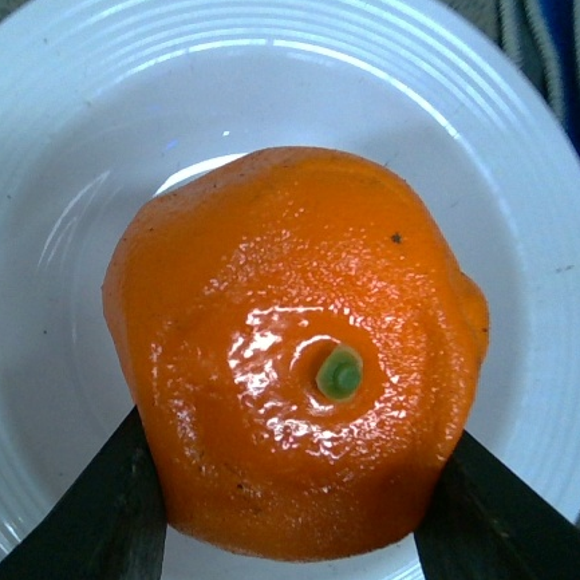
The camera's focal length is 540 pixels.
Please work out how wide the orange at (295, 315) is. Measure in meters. 0.058 meters
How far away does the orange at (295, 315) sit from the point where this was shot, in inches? 3.0 inches
